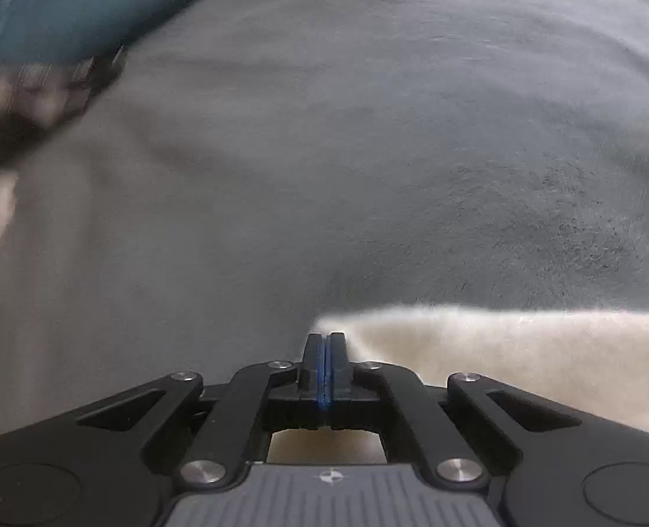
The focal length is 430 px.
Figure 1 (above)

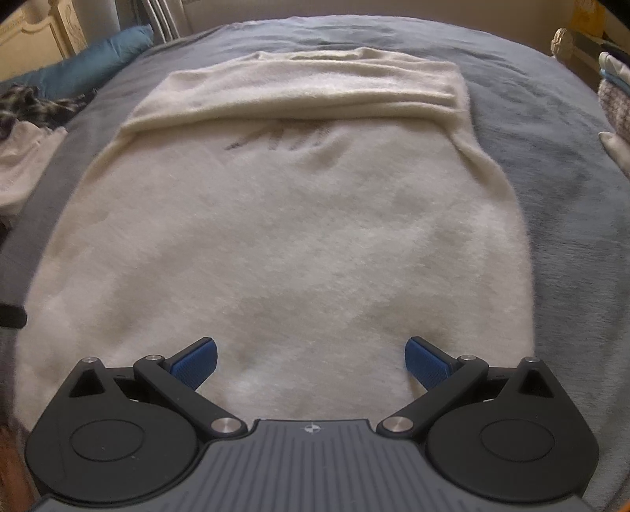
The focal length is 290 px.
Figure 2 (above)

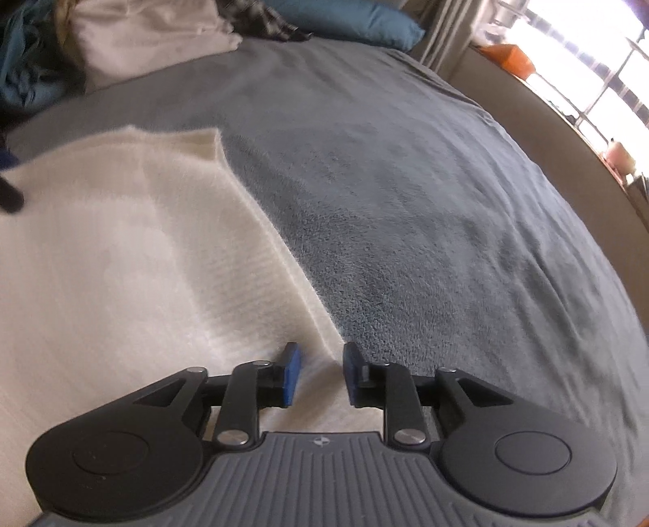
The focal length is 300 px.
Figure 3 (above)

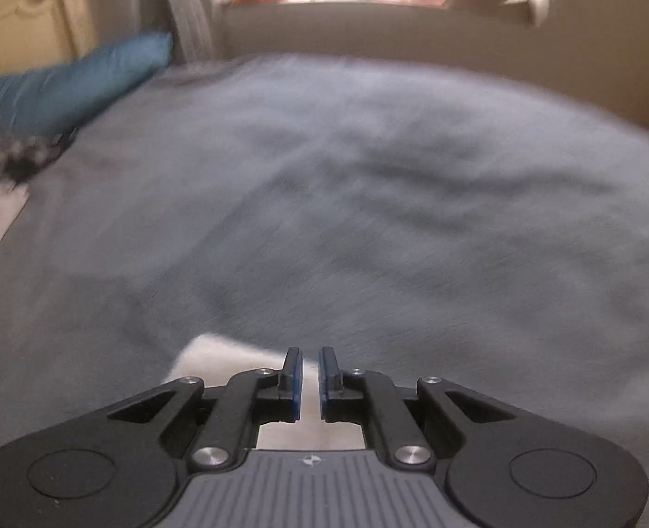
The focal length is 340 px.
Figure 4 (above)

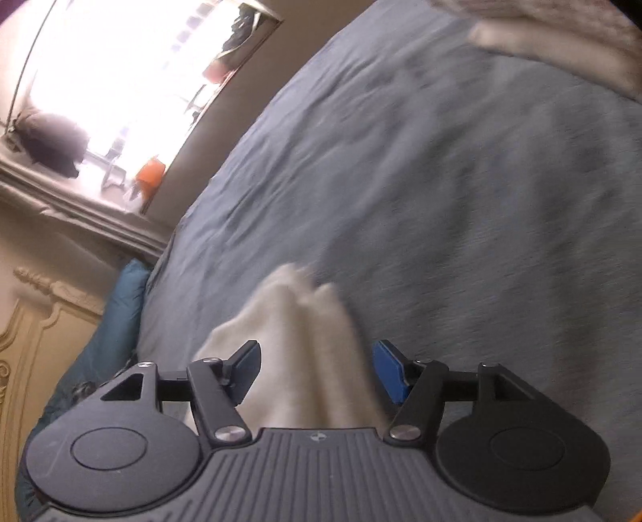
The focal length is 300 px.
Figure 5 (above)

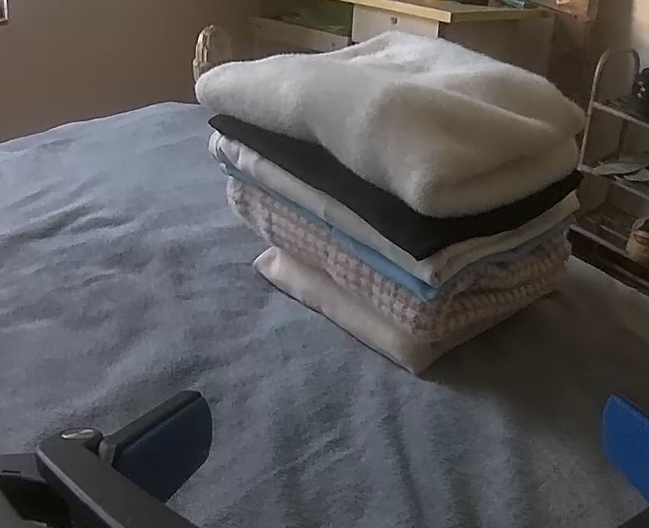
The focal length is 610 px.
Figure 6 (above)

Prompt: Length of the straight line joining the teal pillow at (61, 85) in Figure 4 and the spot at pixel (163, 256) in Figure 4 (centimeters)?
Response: 73.6

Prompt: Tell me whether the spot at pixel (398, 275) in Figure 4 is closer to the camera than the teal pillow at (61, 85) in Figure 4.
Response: yes

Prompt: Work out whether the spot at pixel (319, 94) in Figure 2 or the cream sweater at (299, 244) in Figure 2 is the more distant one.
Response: spot at pixel (319, 94) in Figure 2

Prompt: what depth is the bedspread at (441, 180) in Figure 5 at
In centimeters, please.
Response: 21.4

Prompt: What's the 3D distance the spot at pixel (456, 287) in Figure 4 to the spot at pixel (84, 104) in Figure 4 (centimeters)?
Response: 89.9

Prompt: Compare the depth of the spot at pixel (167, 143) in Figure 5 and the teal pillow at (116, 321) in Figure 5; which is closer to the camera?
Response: teal pillow at (116, 321) in Figure 5

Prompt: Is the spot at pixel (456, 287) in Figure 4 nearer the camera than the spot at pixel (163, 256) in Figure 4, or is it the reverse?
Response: spot at pixel (456, 287) in Figure 4

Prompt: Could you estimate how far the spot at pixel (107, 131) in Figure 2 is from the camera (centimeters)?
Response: 36.7

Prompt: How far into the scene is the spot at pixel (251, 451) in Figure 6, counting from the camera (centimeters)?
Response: 43.4

